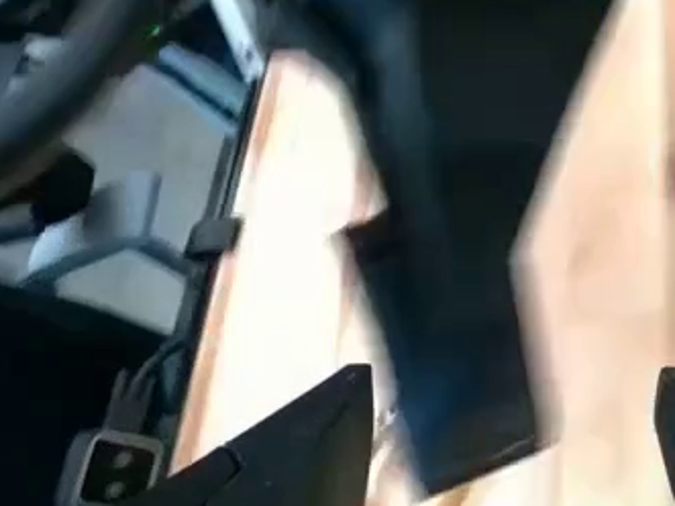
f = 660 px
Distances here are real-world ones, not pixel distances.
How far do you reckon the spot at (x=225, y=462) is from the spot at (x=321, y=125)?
409 millimeters
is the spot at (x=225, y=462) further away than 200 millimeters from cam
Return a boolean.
False
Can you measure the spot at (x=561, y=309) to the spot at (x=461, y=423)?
160 millimeters
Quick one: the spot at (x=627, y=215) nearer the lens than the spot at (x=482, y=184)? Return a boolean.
False
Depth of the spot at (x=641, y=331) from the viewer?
244 millimeters
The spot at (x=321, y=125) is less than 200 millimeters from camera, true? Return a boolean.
False
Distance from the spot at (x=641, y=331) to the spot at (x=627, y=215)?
53 millimeters
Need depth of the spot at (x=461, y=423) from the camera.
132 millimeters
